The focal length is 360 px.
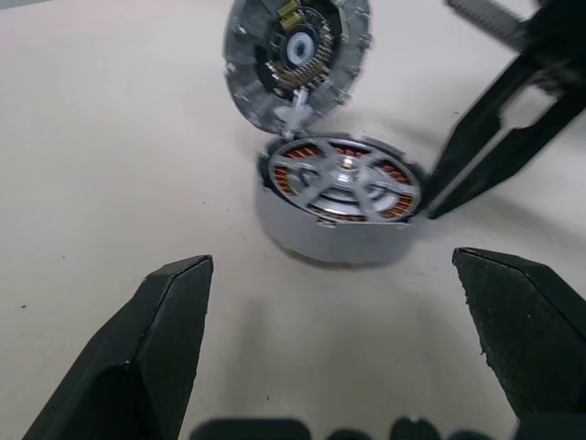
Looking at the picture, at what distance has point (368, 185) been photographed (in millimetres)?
171

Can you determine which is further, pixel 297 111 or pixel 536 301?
pixel 297 111

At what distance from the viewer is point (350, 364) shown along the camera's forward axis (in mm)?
135

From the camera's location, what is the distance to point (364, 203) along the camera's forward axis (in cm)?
16.1

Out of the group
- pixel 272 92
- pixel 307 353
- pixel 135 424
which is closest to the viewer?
pixel 135 424

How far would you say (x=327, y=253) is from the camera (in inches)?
6.21

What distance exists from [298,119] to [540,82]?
4.18 inches

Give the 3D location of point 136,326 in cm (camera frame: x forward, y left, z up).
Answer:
(6.5, 2.8, -1.9)

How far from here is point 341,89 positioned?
187 millimetres

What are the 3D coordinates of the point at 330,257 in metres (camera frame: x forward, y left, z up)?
(0.159, -0.016, -0.015)

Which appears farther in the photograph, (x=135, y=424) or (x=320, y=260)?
(x=320, y=260)

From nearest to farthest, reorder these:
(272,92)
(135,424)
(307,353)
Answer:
(135,424) → (307,353) → (272,92)

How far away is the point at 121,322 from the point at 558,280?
0.285ft

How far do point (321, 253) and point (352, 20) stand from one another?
11.1 centimetres

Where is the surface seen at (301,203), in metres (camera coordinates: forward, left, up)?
(0.155, -0.004, 0.009)

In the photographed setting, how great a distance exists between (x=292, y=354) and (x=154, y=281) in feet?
0.251

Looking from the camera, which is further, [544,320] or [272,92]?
[272,92]

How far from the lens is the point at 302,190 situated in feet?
0.537

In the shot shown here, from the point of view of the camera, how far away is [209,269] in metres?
0.102

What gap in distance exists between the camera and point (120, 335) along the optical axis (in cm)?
6.4

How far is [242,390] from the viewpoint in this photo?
0.421ft
